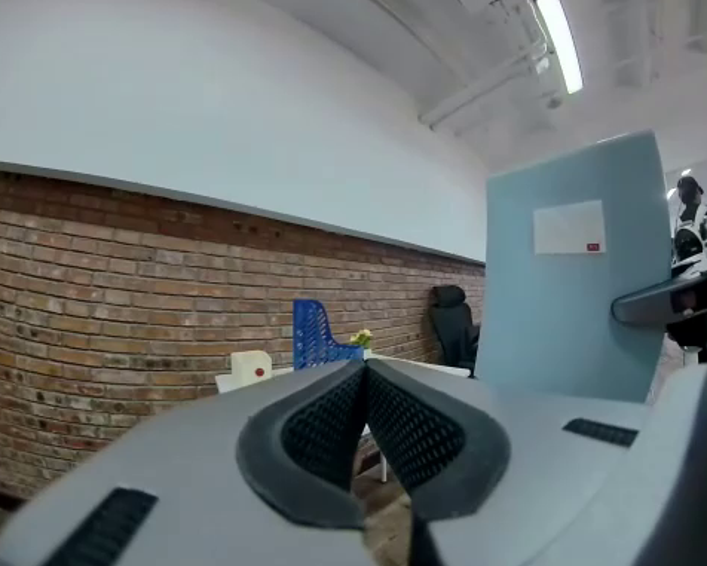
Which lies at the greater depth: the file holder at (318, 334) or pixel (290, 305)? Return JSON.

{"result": "pixel (290, 305)"}

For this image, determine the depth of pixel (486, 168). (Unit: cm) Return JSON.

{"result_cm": 286.6}

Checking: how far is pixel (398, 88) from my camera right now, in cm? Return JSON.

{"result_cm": 161.3}

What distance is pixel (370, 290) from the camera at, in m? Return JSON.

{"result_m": 1.376}

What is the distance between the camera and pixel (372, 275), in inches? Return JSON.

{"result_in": 55.0}

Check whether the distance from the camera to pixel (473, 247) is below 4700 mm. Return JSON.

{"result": true}

